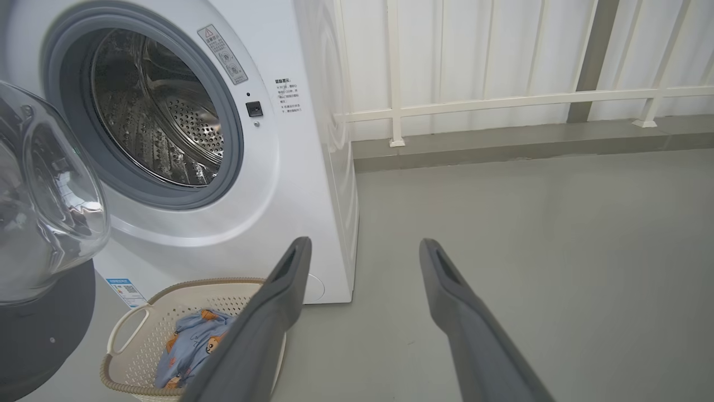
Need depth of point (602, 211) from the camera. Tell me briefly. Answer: Depth: 78.0 centimeters.
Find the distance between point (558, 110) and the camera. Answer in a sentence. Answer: I'd say 122.2 centimeters.
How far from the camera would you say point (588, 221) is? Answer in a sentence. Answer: The depth is 75.0 centimeters.
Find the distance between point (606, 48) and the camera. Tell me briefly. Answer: Roughly 102.1 centimeters from the viewpoint.
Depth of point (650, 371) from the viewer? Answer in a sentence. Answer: It's about 42.2 centimeters away.
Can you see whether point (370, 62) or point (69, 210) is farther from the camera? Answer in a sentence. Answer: Point (370, 62) lies farther out.
